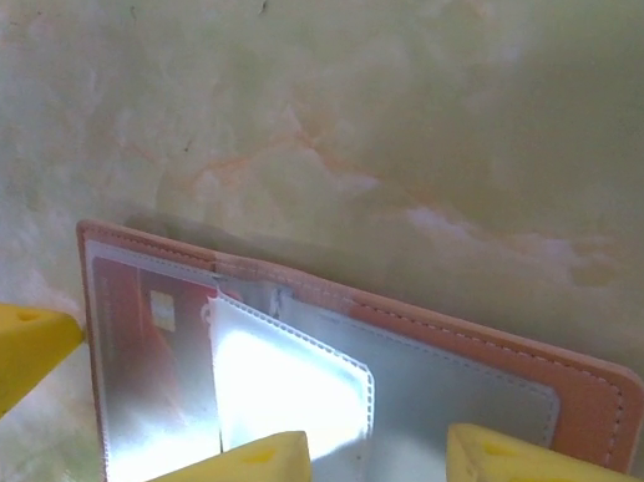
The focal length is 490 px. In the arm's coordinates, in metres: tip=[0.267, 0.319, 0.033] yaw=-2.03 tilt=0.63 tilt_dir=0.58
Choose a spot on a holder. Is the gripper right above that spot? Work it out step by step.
Holder: at (490, 340)
Spot straight below the gripper: (410, 421)
Gap right in the picture ≈ 0.018 m
Gap up in the picture ≈ 0.021 m
Picture right, in the arm's axes = (cos(yaw), sin(yaw)) = (cos(-2.03), sin(-2.03)) = (-0.443, -0.896)
Picture up, in the arm's axes = (-sin(yaw), cos(yaw)) = (0.896, -0.443)
Move = gap right · picture right + gap up · picture up = 0.018 · (-0.443, -0.896) + 0.021 · (0.896, -0.443) = (0.011, -0.025) m
Target = tip + move = (0.267, 0.319) + (0.011, -0.025) = (0.278, 0.294) m
Distance to move = √(0.011² + (-0.025)²) = 0.027 m
Lined up (within 0.02 m)? 0.027 ≥ 0.02, so no
